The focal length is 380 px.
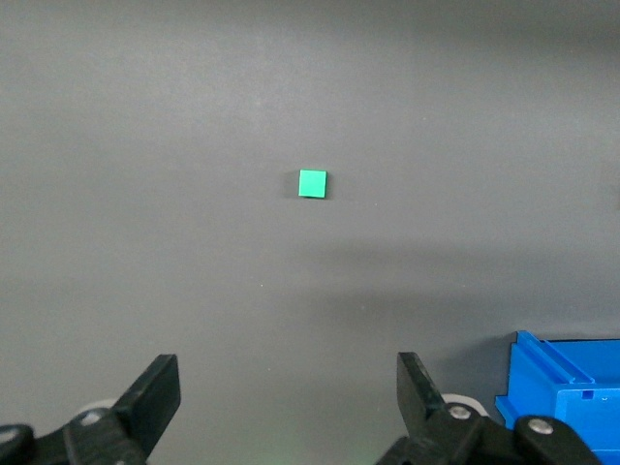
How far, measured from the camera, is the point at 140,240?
0.568 metres

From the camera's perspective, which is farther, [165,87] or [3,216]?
[3,216]

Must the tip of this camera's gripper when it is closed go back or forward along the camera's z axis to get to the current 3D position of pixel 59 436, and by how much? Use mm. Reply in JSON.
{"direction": "back", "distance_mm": 60}

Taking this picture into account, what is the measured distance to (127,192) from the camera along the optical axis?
55.3cm

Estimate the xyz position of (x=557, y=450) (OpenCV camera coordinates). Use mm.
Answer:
(58, 51, 89)

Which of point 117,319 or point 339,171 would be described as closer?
point 339,171

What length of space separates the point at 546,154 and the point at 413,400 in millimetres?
535

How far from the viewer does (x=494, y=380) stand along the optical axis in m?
0.609

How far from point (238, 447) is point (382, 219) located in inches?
18.00

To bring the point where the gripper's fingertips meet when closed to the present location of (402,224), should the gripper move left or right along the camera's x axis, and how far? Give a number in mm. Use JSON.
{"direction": "right", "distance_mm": 143}

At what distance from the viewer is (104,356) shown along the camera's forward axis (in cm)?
60.8

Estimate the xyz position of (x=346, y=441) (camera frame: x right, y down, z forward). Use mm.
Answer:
(57, 349, 636)

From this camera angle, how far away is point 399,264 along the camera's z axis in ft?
1.870

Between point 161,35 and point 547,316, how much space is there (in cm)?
70.5

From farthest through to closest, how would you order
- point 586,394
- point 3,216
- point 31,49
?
point 3,216, point 31,49, point 586,394

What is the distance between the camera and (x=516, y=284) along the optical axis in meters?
0.574

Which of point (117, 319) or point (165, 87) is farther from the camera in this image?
point (117, 319)

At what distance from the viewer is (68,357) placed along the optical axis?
1.999 feet

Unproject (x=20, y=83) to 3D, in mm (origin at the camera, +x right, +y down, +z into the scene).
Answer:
(-411, -215, 524)

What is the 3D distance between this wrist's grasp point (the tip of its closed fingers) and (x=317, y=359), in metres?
0.461

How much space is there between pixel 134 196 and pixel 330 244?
30.1cm

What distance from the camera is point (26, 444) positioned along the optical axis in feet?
0.321

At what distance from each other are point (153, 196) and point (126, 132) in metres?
0.097

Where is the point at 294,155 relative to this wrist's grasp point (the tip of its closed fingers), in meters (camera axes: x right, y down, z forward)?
(-0.017, -0.179, 0.375)

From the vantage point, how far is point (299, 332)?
1.953ft

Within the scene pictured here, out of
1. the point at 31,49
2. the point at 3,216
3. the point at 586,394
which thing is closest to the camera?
the point at 586,394

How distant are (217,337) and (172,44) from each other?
436 millimetres
